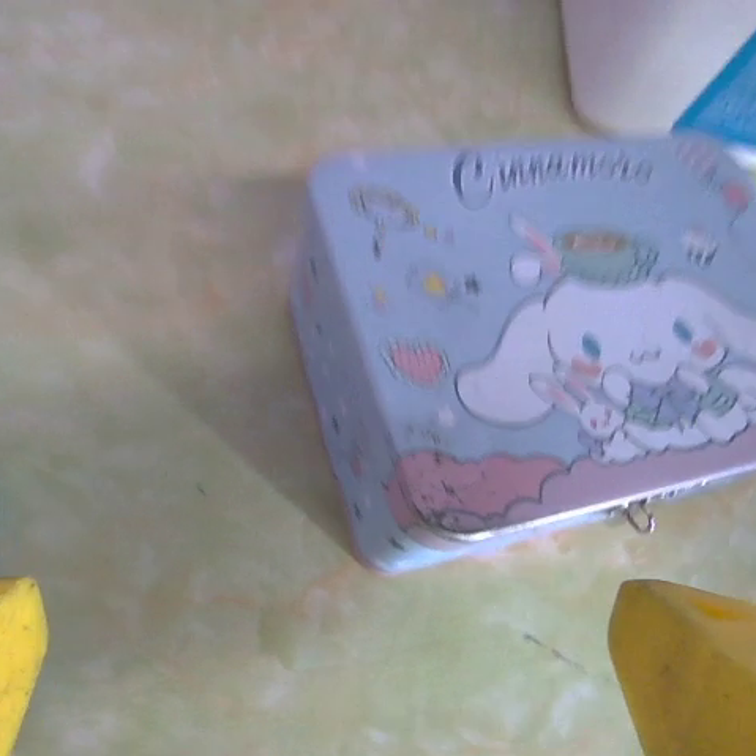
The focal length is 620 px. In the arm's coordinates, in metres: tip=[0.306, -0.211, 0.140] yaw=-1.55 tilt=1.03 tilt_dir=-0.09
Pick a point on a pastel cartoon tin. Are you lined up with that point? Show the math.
Pastel cartoon tin: pixel (559, 335)
Where the gripper would land if lowered vertically: (256, 651)
Gap right in the picture ≈ 0.079 m
Gap up in the picture ≈ 0.083 m
Picture right, in the arm's axes = (cos(yaw), sin(yaw)) = (cos(-1.55), sin(-1.55)) = (0.021, -1.000)
Picture up, in the arm's axes = (-sin(yaw), cos(yaw)) = (1.000, 0.021)
Move = gap right × picture right + gap up × picture up = 0.079 × (0.021, -1.000) + 0.083 × (1.000, 0.021) = (0.085, -0.077) m
Goal = tip + move = (0.306, -0.211) + (0.085, -0.077) = (0.391, -0.288) m
Length of the move = √(0.085² + (-0.077)²) = 0.115 m
Lined up (within 0.02 m)? 0.115 ≥ 0.02, so no
